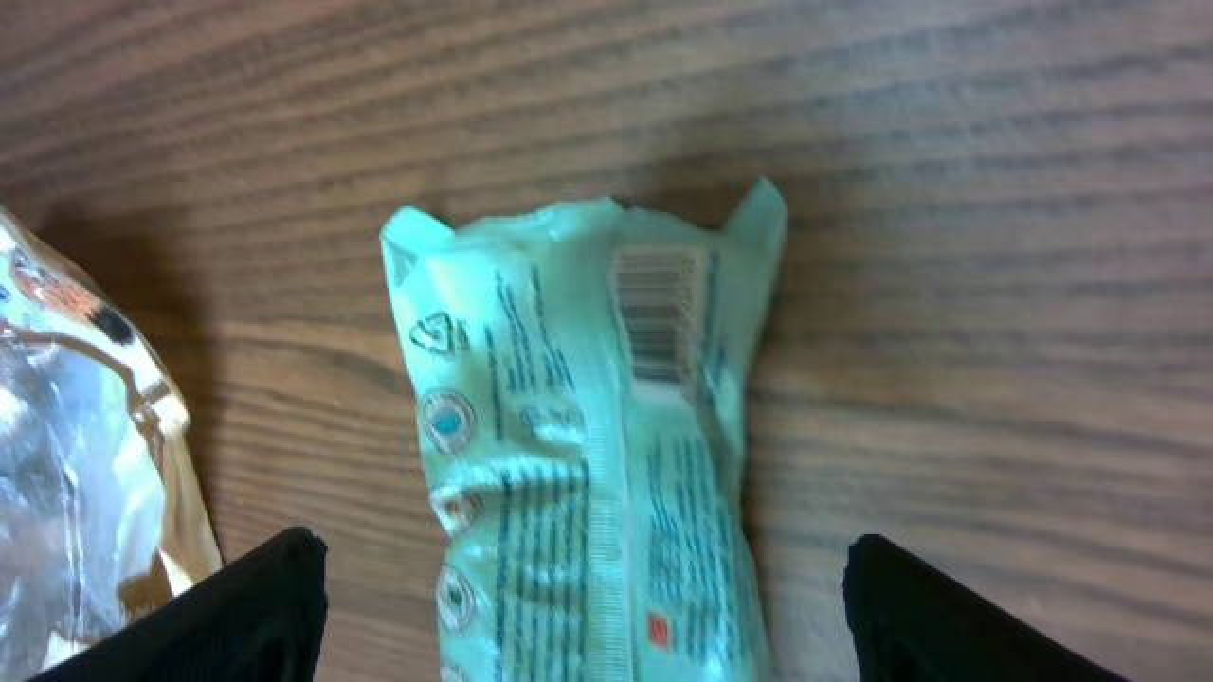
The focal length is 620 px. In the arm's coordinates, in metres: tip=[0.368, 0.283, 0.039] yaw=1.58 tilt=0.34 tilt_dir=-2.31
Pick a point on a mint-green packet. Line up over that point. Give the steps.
Mint-green packet: at (579, 309)
Where the gripper would land: (627, 505)
Gap right in the picture ≈ -0.010 m
Gap up in the picture ≈ 0.035 m
Picture right, in the arm's axes = (cos(yaw), sin(yaw)) = (cos(1.58), sin(1.58)) = (-0.009, 1.000)
Picture up, in the arm's axes = (-sin(yaw), cos(yaw)) = (-1.000, -0.009)
Move = gap right × picture right + gap up × picture up = -0.010 × (-0.009, 1.000) + 0.035 × (-1.000, -0.009) = (-0.035, -0.010) m
New position = tip + move = (0.368, 0.283) + (-0.035, -0.010) = (0.333, 0.273) m
Length of the move = √((-0.035)² + (-0.010)²) = 0.036 m
Lined up before moving (within 0.02 m)? 0.036 ≥ 0.02, so no
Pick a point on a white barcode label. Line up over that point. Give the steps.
White barcode label: at (654, 273)
Where the gripper would land: (627, 505)
Gap right in the picture ≈ 0.003 m
Gap up in the picture ≈ 0.042 m
Picture right, in the arm's axes = (cos(yaw), sin(yaw)) = (cos(1.58), sin(1.58)) = (-0.009, 1.000)
Picture up, in the arm's axes = (-sin(yaw), cos(yaw)) = (-1.000, -0.009)
Move = gap right × picture right + gap up × picture up = 0.003 × (-0.009, 1.000) + 0.042 × (-1.000, -0.009) = (-0.042, 0.003) m
New position = tip + move = (0.368, 0.283) + (-0.042, 0.003) = (0.326, 0.286) m
Length of the move = √((-0.042)² + 0.003²) = 0.042 m
Lined up before moving (within 0.02 m)? 0.042 ≥ 0.02, so no
